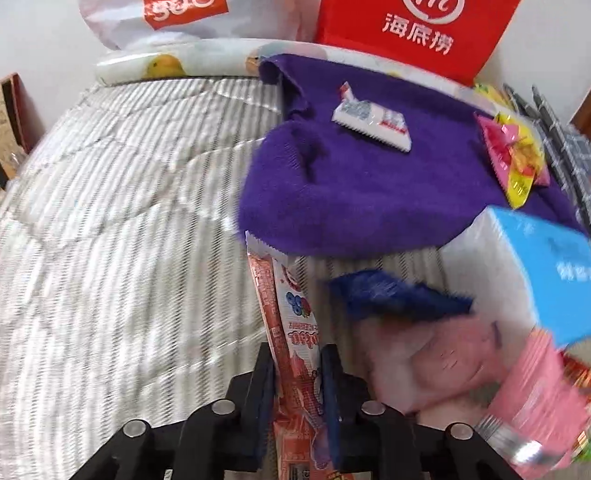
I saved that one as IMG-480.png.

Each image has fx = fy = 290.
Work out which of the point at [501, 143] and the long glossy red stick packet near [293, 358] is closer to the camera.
long glossy red stick packet near [293, 358]
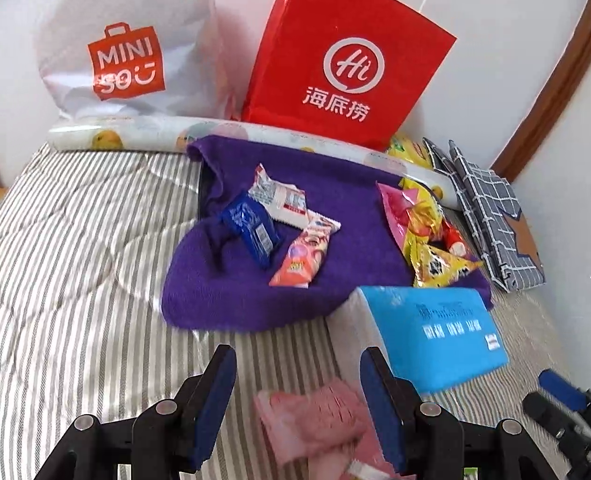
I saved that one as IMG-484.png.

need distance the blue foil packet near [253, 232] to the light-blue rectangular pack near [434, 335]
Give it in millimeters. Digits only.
163
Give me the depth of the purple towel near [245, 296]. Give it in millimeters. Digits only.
185
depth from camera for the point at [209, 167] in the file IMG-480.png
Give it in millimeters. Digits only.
190
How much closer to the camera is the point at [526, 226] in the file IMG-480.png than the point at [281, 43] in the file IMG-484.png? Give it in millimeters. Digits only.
180
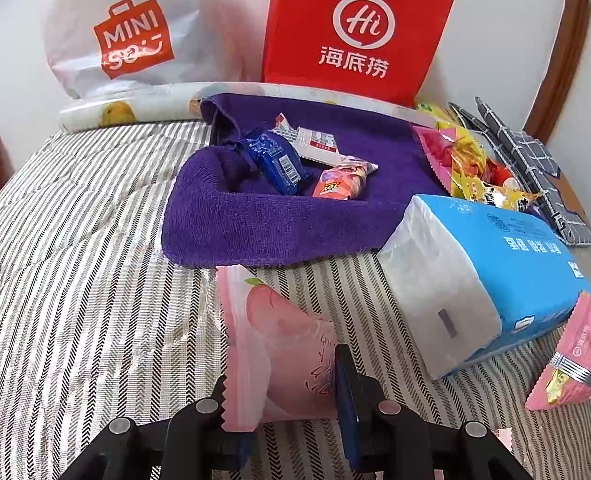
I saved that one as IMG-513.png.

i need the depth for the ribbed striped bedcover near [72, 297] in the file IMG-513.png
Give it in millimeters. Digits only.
122
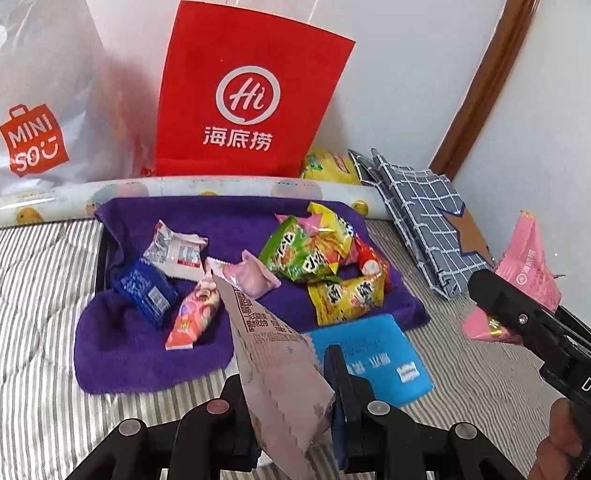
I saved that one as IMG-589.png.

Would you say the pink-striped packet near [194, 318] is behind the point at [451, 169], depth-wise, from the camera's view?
No
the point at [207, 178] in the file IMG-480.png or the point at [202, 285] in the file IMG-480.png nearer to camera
point at [202, 285] in the file IMG-480.png
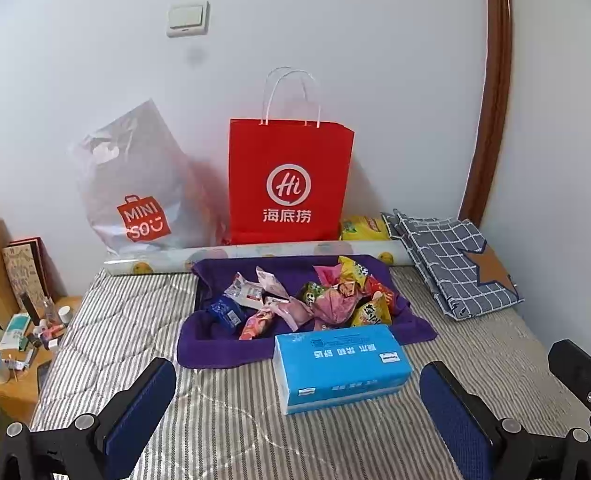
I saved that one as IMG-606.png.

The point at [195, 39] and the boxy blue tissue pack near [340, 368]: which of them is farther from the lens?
point at [195, 39]
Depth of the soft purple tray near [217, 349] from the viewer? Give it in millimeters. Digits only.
340
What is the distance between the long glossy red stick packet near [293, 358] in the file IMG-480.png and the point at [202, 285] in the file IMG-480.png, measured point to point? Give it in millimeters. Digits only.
64
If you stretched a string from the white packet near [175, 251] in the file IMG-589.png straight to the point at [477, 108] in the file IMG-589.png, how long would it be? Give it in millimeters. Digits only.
764
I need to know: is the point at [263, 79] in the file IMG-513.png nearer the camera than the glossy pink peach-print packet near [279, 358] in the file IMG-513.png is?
No
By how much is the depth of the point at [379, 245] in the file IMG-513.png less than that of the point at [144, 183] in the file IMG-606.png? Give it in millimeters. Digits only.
268
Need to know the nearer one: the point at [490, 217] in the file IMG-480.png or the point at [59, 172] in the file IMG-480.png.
point at [490, 217] in the file IMG-480.png
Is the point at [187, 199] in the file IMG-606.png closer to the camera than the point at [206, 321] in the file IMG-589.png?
No
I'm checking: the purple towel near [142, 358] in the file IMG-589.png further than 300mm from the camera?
No
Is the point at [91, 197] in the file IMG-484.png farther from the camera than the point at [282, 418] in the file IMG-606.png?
No
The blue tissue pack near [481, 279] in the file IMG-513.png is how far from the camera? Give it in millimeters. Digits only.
102
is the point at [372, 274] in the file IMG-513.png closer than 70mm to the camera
No
